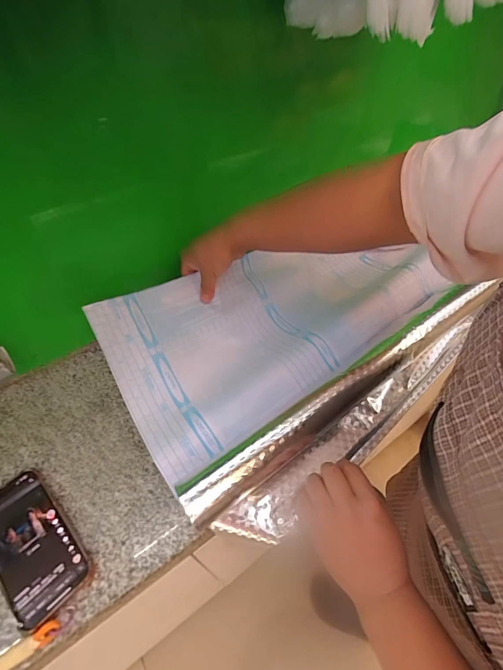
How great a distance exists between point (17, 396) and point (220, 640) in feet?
3.311

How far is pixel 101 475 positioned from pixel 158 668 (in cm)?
90.0

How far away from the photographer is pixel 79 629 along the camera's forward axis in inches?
12.82

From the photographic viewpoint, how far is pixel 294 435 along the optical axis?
367 mm

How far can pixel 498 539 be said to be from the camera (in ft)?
0.632

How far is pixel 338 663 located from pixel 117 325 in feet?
4.089

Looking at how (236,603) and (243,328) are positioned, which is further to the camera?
(236,603)

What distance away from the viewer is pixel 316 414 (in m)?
0.380

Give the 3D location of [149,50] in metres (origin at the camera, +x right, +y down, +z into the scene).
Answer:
(-0.212, -0.589, 0.693)

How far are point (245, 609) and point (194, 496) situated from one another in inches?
40.30

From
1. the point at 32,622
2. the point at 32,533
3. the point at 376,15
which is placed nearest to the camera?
the point at 376,15

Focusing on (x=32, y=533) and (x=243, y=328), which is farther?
(x=243, y=328)

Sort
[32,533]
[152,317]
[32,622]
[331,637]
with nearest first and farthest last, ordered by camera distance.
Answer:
[32,622], [32,533], [152,317], [331,637]

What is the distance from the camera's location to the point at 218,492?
1.082 feet

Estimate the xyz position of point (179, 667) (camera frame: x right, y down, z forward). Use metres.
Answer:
(-0.200, 0.931, 0.937)

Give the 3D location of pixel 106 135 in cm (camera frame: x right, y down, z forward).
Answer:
(-37.8, -51.9, 87.3)

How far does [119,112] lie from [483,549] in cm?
105.0

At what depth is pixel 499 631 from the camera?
0.666ft

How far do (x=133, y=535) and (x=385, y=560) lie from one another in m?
0.264

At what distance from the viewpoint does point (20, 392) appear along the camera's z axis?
479 millimetres

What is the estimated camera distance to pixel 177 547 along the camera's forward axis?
1.219ft

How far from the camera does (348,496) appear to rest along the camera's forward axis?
321 mm

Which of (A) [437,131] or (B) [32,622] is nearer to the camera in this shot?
(B) [32,622]
